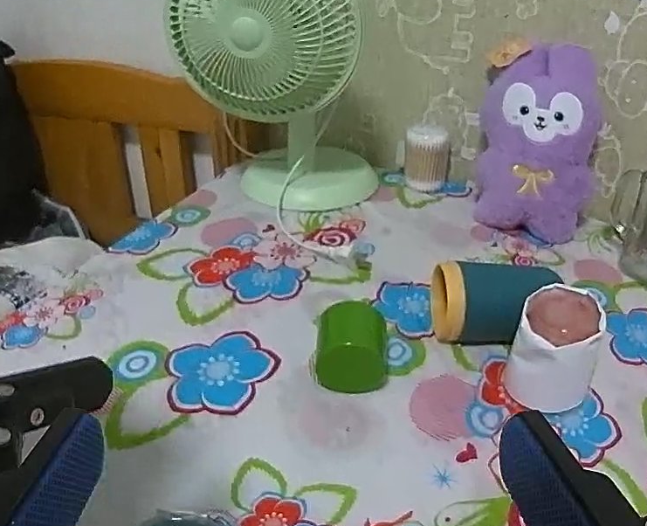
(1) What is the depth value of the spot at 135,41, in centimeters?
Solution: 83.2 centimeters
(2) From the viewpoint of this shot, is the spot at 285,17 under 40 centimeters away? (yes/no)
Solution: no
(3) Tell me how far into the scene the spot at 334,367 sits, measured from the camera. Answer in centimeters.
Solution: 37.4 centimeters
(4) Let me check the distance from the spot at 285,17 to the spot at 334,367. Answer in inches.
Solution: 13.1 inches
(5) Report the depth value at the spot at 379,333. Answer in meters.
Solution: 0.384 meters
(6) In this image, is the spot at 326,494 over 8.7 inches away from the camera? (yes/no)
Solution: yes
